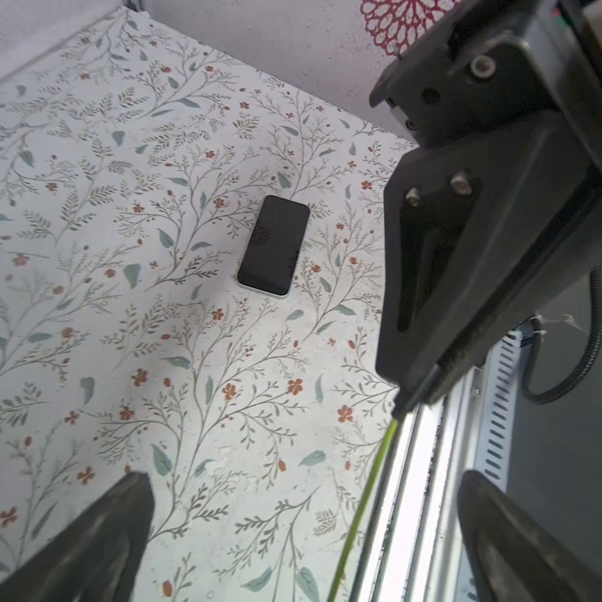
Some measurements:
Please say distance from gripper finger tip until the flat glossy black phone at 273,244.
=> 14.6 in
